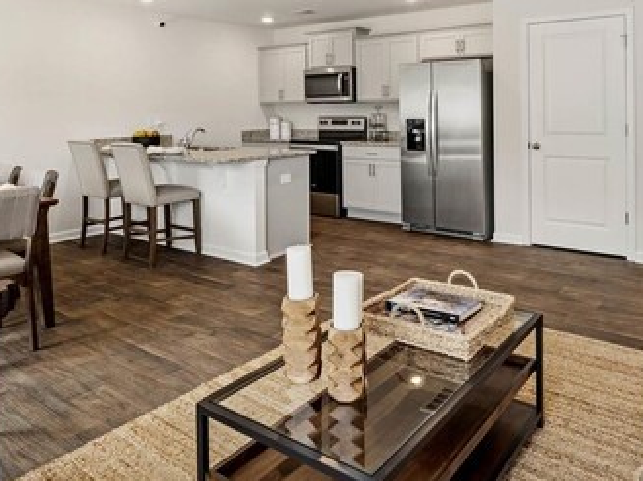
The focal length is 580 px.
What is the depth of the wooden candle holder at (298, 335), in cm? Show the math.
Endpoints: (300, 299), (300, 384)
True size ≈ 25.1 cm
Size in pixels = 384 - 299 = 85 px
Distance from the camera = focal length · true size / size in pixels = 580 · 25.1 / 85 = 171.3 cm
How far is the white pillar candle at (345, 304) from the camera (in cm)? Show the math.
Endpoints: (348, 269), (347, 331)
True size ≈ 17.2 cm
Size in pixels = √((348 - 347)² + (331 - 269)²) = 62 px
Distance from the camera = focal length · true size / size in pixels = 580 · 17.2 / 62 = 160.9 cm
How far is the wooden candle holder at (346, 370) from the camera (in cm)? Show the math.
Endpoints: (344, 330), (343, 402)
True size ≈ 20.4 cm
Size in pixels = √((344 - 343)² + (402 - 330)²) = 72 px
Distance from the camera = focal length · true size / size in pixels = 580 · 20.4 / 72 = 164.3 cm
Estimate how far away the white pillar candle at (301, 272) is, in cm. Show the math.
Endpoints: (297, 244), (300, 301)
True size ≈ 16.6 cm
Size in pixels = √((300 - 297)² + (301 - 244)²) = 57 px
Distance from the camera = focal length · true size / size in pixels = 580 · 16.6 / 57 = 168.9 cm
